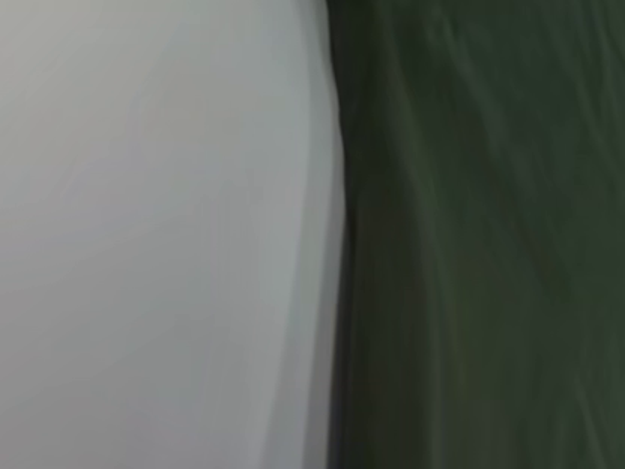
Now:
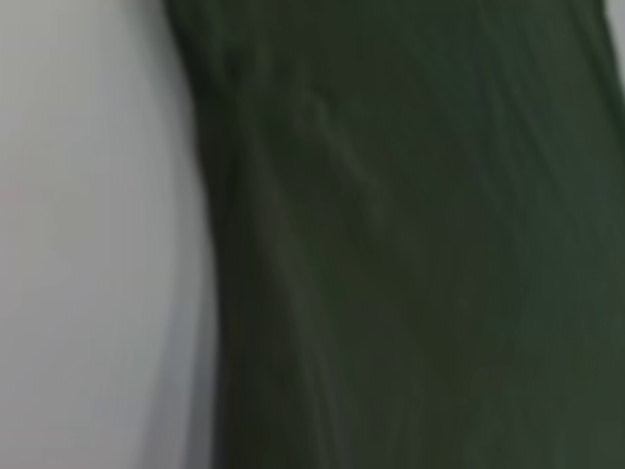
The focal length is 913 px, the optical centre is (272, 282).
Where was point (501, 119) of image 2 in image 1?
[609, 65]
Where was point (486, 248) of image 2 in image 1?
[591, 185]
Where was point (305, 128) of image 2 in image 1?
[435, 39]
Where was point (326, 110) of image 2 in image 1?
[452, 27]
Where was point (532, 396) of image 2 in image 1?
out of view
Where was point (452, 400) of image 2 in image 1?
[556, 320]
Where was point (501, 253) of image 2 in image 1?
[605, 192]
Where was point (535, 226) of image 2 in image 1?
out of view
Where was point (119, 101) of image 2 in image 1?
out of view
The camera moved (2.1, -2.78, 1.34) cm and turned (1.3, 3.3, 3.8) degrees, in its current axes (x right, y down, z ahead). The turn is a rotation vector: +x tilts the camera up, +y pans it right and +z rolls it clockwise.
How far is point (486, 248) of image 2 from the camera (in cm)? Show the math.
In image 1: (591, 185)
Lens distortion: small
Corrected for the turn = (591, 185) rotated by (-1.3, -3.3, -3.8) degrees = (526, 189)
Parallax in y = 189 - 248 = -59 px
Pixels from centre = 189 - 282 = -93 px
Depth = (focal length · move down - pixels from centre · move ahead) / parallax = (913 · (-2.78) - (-93) · 1.34) / (-59) = (-2538.14 - (-124.62)) / (-59) = -2413.52 / (-59) = 40.9 cm
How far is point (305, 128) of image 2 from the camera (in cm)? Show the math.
In image 1: (435, 39)
Lens distortion: small
Corrected for the turn = (435, 39) rotated by (-1.3, -3.3, -3.8) degrees = (365, 55)
Parallax in y = 55 - 128 = -73 px
Pixels from centre = 55 - 282 = -227 px
Depth = (focal length · move down - pixels from centre · move ahead) / parallax = (913 · (-2.78) - (-227) · 1.34) / (-73) = (-2538.14 - (-304.18)) / (-73) = -2233.96 / (-73) = 30.6 cm
